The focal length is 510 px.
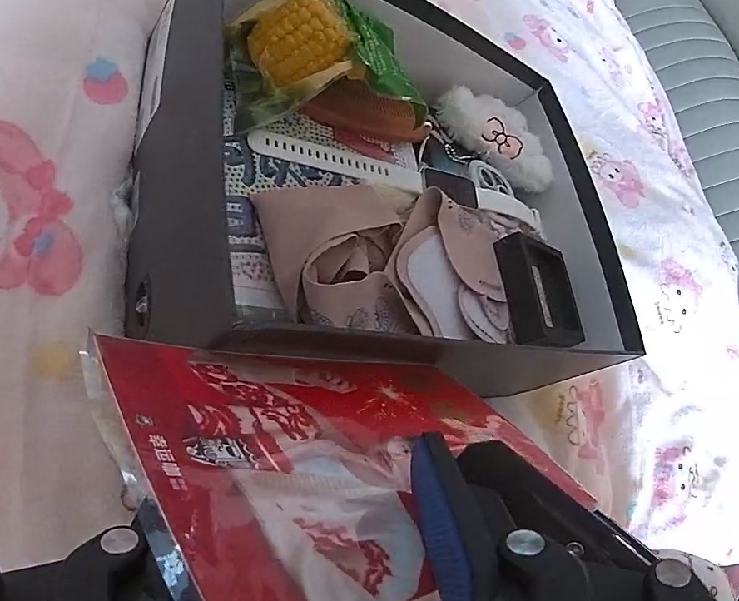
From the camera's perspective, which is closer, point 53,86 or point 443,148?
point 53,86

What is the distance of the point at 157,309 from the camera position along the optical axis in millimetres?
180

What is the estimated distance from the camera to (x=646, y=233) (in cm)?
51.4

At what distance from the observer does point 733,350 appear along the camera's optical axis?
502 millimetres

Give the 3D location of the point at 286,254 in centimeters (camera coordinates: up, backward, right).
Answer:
(2.1, -22.6, -3.7)

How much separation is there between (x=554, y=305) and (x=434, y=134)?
150mm

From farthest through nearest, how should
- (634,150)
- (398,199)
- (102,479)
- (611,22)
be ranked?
(611,22) > (634,150) > (398,199) > (102,479)

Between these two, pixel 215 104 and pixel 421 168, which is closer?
pixel 215 104

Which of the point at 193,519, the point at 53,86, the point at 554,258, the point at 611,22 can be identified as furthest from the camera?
the point at 611,22

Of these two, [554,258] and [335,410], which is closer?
[335,410]

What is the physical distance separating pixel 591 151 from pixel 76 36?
0.544m

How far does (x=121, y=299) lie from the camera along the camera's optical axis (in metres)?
0.220

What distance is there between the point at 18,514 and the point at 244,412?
0.125 metres

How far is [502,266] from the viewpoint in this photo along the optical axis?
320 mm

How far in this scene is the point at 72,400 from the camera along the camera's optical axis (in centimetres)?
19.1

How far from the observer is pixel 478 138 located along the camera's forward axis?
37.2 centimetres

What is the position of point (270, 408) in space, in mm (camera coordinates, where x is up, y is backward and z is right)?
(-29, -134, -26)

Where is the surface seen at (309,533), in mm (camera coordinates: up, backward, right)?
(-48, -97, -12)

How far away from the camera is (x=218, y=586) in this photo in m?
0.075

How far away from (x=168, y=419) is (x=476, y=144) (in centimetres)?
32.8

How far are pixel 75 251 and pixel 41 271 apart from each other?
1.9cm

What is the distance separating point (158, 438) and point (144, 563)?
3.4 cm

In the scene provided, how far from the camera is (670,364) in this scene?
48.2 centimetres
